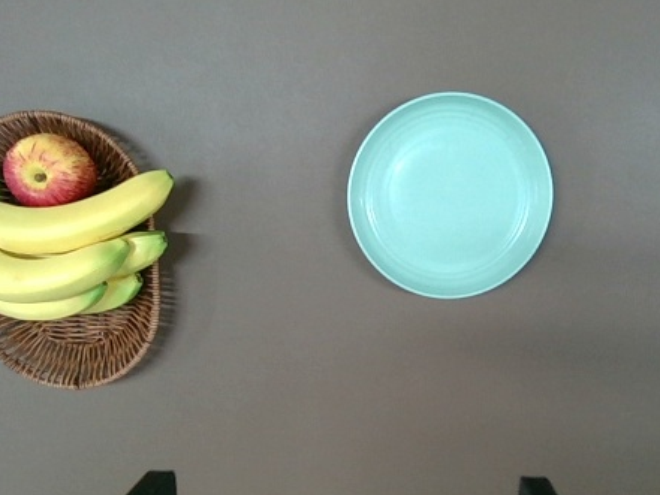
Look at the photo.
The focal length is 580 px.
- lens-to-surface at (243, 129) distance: 23.6in
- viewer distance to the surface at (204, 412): 25.5in
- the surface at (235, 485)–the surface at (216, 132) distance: 15.4in
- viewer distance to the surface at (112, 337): 25.1in
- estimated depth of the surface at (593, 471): 23.8in
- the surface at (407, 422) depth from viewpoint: 24.5in
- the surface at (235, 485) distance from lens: 25.8in
